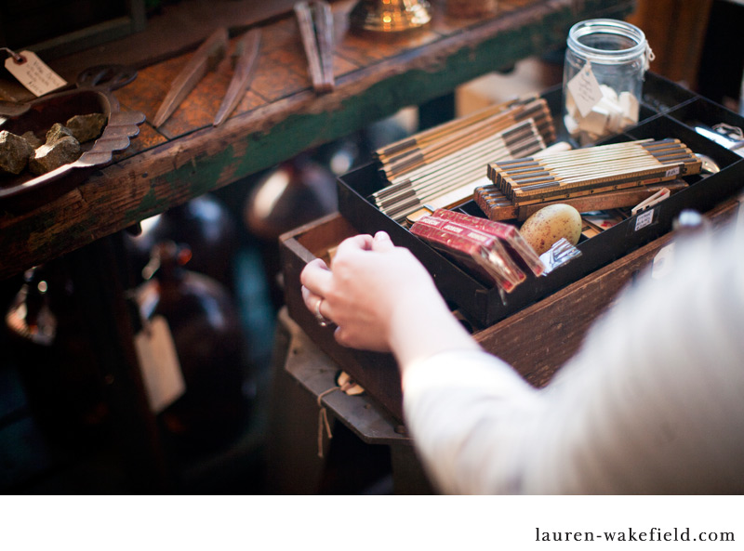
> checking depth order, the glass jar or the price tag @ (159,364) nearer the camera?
The glass jar is the nearer one.
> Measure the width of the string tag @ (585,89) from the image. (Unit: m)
I'd estimate 0.04 meters.
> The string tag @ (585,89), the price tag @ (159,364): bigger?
Larger one: the price tag.
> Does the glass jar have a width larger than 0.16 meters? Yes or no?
no
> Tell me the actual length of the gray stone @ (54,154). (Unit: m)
It measures roughly 0.06 meters.
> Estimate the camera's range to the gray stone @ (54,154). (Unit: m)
1.18 meters, roughly.
